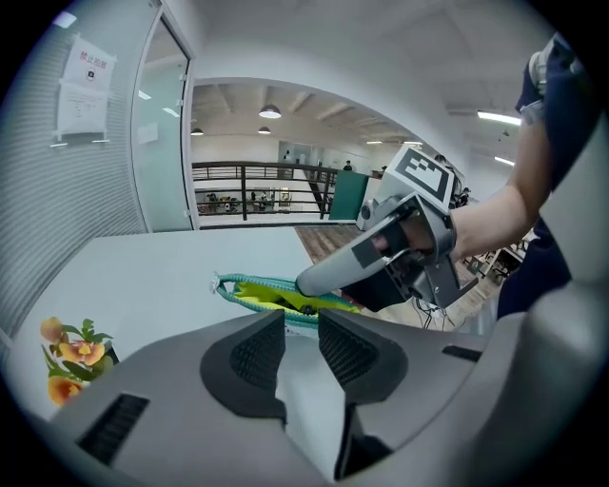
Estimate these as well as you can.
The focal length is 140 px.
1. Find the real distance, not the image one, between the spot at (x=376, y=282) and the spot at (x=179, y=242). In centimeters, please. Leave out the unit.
57.2
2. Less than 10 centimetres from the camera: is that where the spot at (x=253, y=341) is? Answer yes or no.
Yes
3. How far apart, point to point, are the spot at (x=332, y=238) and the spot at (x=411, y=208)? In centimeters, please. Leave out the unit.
214.6
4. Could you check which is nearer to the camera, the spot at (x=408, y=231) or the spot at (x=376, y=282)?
spot at (x=408, y=231)
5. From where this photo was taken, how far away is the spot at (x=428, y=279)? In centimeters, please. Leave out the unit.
10.4
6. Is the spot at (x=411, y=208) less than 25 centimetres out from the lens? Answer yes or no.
Yes
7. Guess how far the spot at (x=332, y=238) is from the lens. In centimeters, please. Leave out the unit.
221.7
